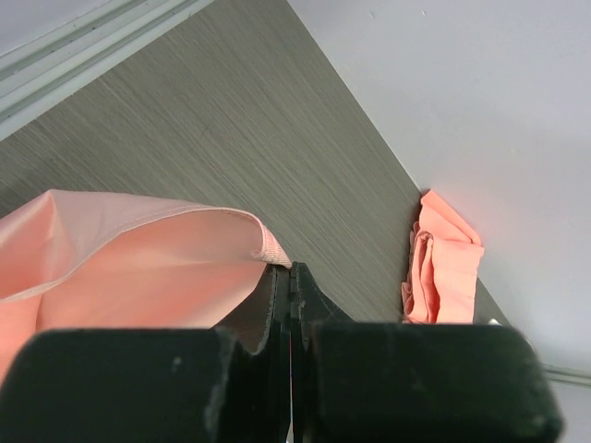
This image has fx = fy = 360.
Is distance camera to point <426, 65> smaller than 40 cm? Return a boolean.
false
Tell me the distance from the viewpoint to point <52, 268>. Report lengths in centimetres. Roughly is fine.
25
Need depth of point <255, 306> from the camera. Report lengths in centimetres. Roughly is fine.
10
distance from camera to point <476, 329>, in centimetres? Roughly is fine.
3
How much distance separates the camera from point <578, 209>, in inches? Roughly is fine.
24
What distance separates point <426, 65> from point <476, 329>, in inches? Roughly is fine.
24
